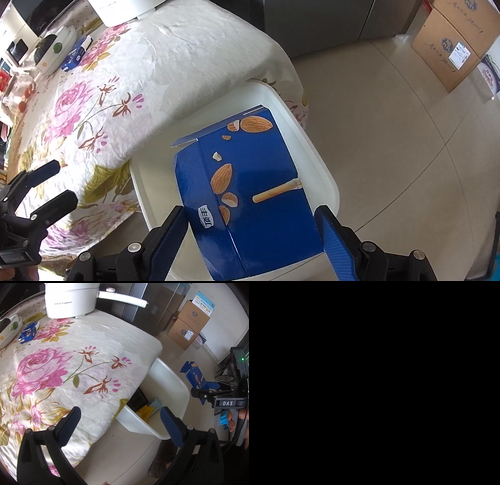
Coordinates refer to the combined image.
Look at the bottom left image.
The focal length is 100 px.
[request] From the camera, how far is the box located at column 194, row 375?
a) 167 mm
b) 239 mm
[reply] a
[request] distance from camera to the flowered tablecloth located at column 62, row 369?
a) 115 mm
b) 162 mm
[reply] b
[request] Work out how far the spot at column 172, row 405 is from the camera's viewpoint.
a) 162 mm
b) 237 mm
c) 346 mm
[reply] c
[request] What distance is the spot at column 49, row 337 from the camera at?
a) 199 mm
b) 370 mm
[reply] a
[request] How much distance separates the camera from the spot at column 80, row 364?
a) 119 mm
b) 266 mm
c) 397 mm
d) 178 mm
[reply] d
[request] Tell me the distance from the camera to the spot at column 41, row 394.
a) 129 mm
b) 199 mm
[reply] a
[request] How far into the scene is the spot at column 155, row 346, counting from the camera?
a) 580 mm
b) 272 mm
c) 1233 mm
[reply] b
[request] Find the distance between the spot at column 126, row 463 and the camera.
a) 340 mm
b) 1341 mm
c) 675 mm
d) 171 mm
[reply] a
